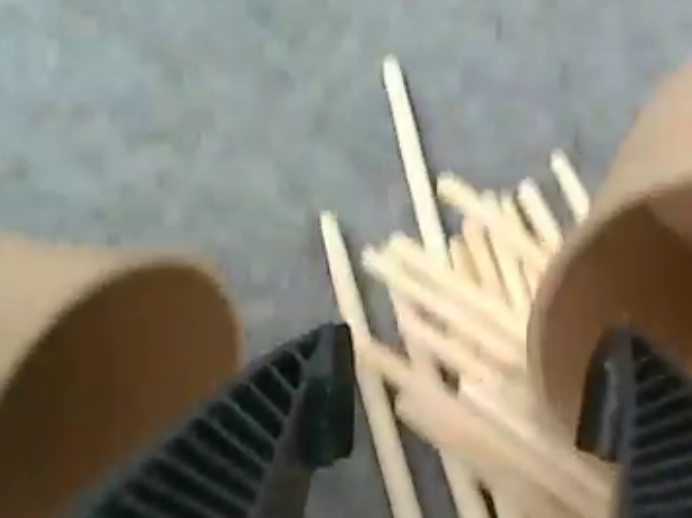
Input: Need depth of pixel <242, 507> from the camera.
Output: The distance between the lens and pixel <242, 507> is 0.096 meters.
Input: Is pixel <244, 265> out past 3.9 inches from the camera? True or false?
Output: true
